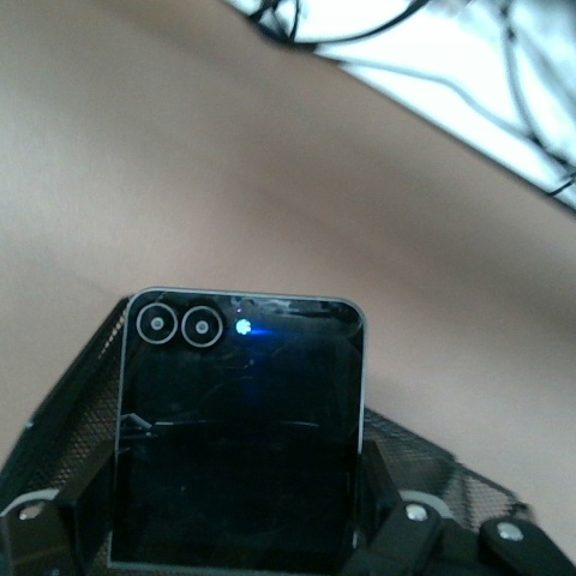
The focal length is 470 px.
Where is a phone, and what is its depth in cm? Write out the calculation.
Position in the image: (239, 438)
Endpoints: (118, 426), (361, 441)
Size in the image = sqrt((361 - 118)**2 + (441 - 426)**2) = 243 px
Physical size ~ 7.5 cm
Distance from the camera = focal length * physical size / size in the image = 470 * 7.5 / 243 = 14.5 cm
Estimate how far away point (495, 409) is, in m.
0.33
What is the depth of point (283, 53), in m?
0.30
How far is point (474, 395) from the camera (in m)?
0.33
